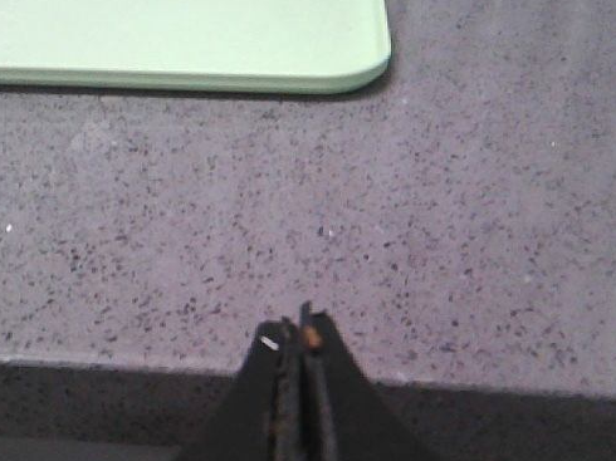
Before grasping, in my camera's picture, do I need to go up or down to point straight at the tray at (x=137, y=18)?
up
how far in front of the tool tip is the tray at (x=137, y=18), along the approach
0.293 m
do i go right to grab the tray at (x=137, y=18)? Write 1 for yes and 0 for no.
0
